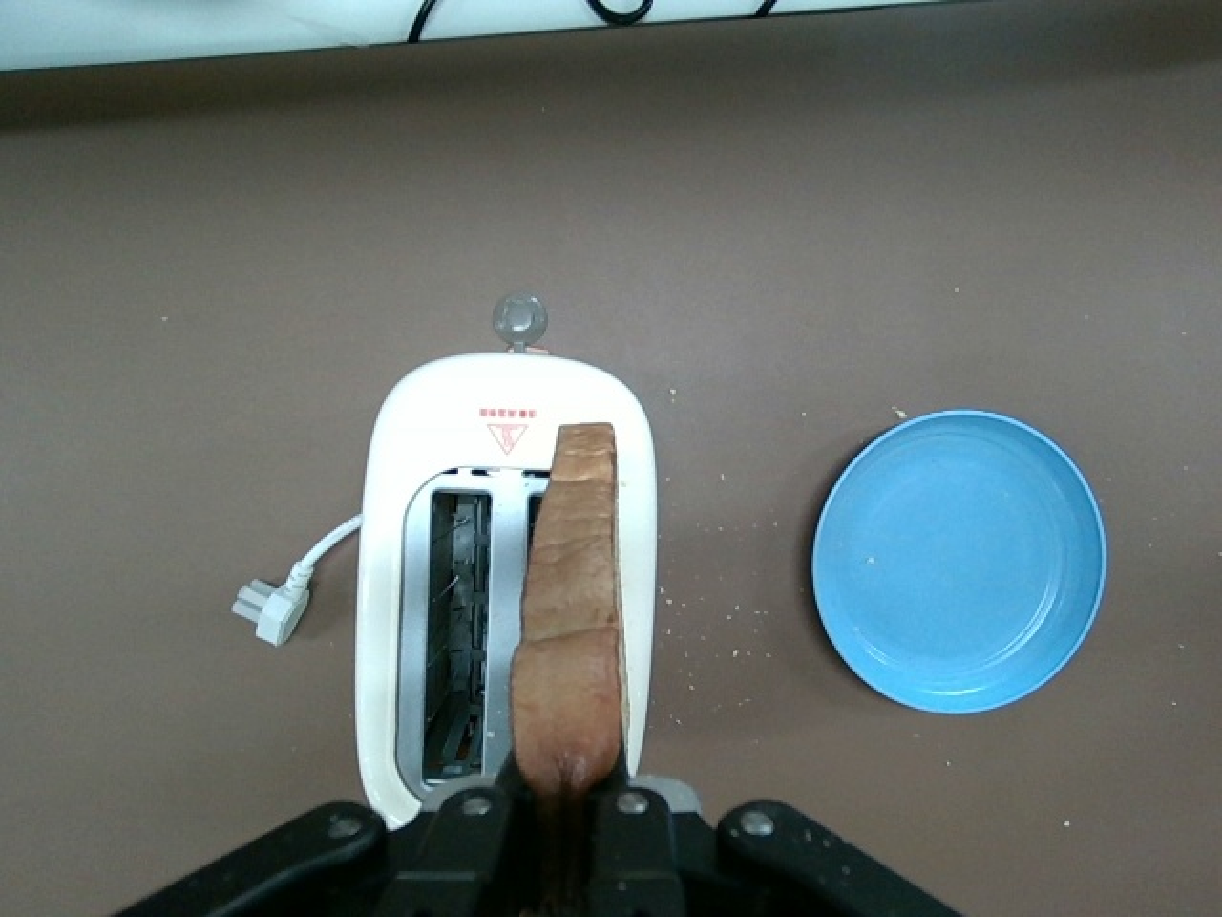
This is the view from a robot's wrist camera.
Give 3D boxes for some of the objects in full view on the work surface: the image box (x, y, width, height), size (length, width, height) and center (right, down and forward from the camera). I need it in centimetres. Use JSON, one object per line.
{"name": "blue plate", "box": [811, 411, 295, 302], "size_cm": [19.2, 19.0, 2.3], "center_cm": [23.0, 6.8, 48.8]}

